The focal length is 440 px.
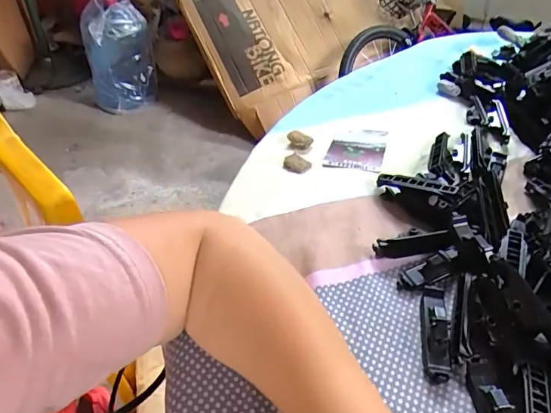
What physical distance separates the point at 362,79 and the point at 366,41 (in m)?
1.469

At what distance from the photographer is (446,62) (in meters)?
0.684

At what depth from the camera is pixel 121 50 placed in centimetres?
212.5

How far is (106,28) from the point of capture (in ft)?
7.281

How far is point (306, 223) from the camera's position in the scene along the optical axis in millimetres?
385

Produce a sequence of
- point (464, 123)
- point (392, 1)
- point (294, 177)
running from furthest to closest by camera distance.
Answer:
1. point (392, 1)
2. point (464, 123)
3. point (294, 177)

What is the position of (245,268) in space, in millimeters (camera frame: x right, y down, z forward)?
(-19, 40, 288)

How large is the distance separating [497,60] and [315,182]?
35.9 cm

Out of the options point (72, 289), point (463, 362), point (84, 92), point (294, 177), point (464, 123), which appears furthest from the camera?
point (84, 92)

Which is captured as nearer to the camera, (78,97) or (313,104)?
(313,104)

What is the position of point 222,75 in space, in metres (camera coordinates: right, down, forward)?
(-0.265, -0.662, 2.271)

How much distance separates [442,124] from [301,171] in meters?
0.189

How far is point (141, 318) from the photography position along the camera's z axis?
9.72 inches

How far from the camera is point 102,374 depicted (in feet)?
0.797

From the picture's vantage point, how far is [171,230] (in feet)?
0.979

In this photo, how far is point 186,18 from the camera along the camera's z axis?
2.296 m

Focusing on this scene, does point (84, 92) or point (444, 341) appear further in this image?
point (84, 92)

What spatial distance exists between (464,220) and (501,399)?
0.504 ft

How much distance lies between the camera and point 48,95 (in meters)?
2.437

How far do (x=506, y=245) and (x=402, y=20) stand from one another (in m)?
2.005

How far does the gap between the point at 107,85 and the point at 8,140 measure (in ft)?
5.194

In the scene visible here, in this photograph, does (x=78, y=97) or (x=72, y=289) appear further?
(x=78, y=97)

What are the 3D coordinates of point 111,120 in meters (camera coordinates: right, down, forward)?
(-0.805, -0.423, 2.244)
